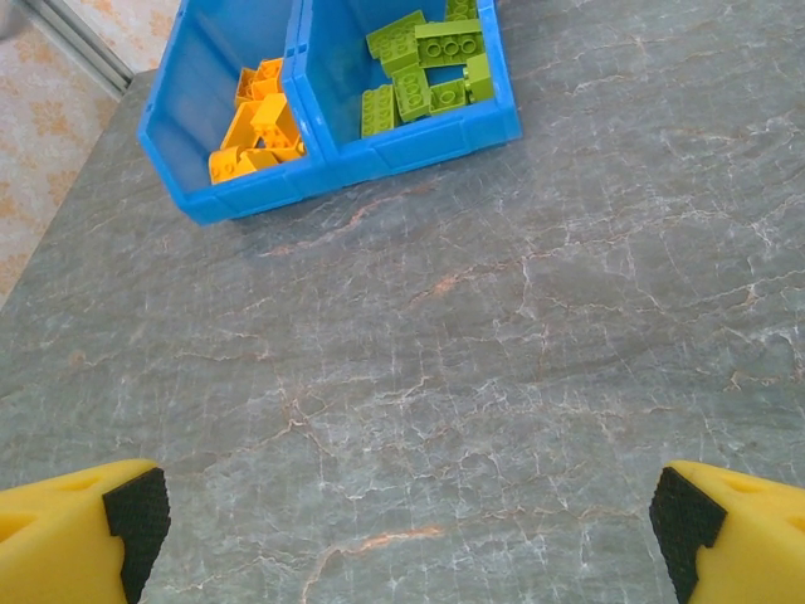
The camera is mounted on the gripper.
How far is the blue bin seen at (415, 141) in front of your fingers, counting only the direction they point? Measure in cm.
32.6 centimetres

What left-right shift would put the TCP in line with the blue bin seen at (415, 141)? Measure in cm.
0.6 centimetres right

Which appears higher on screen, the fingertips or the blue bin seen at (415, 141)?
the blue bin seen at (415, 141)

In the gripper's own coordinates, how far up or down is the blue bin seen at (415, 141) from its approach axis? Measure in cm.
1.5 centimetres up

